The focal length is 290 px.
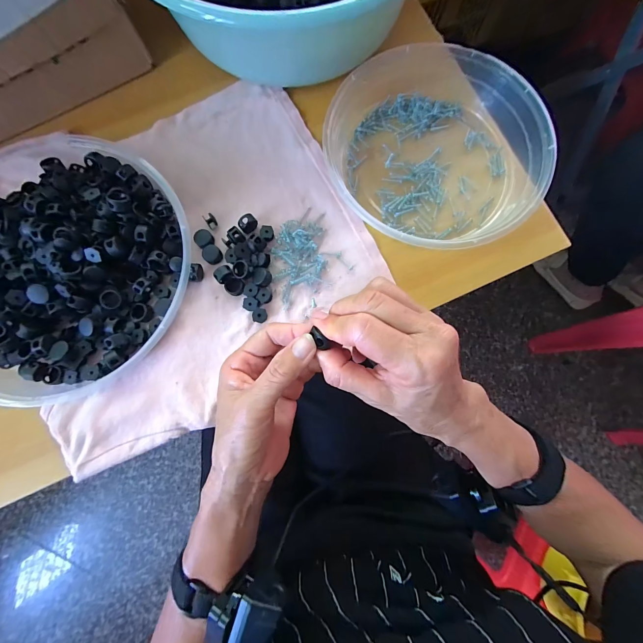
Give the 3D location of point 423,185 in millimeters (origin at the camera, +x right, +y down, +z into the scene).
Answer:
(102, -136, 295)

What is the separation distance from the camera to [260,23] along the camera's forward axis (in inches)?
10.83

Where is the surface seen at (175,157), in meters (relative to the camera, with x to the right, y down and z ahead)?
(-0.149, -0.168, 0.301)

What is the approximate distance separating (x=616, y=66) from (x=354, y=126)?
0.712m

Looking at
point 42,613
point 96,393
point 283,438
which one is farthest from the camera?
point 42,613

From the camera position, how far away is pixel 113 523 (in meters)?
0.728

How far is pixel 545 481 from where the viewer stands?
22.2 centimetres

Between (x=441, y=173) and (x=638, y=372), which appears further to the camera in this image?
(x=638, y=372)

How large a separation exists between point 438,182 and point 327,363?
226 mm

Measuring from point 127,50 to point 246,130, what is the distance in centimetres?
14.0

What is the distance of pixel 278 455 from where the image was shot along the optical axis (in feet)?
0.730

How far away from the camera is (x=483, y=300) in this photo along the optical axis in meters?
0.841

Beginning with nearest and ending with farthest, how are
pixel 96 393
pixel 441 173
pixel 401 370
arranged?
1. pixel 401 370
2. pixel 96 393
3. pixel 441 173

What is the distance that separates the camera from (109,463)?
0.836 ft

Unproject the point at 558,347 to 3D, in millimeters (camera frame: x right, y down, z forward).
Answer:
(607, 66, 754)

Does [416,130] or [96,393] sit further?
[416,130]

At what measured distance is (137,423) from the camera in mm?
261

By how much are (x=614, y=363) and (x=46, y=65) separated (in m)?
1.213

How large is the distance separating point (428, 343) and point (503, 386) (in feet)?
2.575

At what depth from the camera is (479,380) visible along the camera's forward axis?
2.636ft

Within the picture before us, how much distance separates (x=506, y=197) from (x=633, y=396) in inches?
33.49

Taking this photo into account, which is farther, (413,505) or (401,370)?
(413,505)

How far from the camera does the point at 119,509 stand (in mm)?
733
